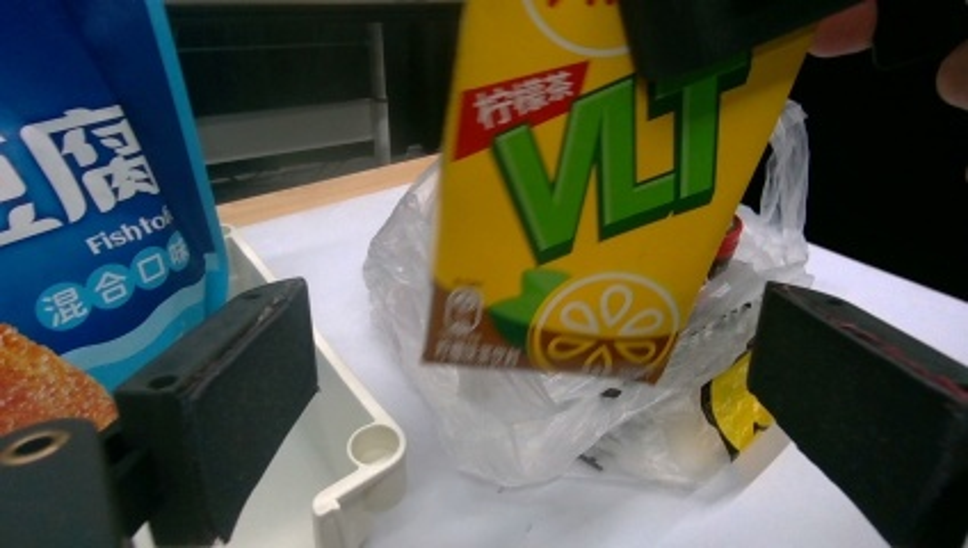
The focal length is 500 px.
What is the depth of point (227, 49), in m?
1.536
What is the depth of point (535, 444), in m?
0.224
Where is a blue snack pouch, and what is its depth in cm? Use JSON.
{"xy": [113, 245], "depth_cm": 18.8}
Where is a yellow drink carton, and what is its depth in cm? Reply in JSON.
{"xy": [599, 160], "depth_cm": 8.4}
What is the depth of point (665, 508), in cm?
23.5
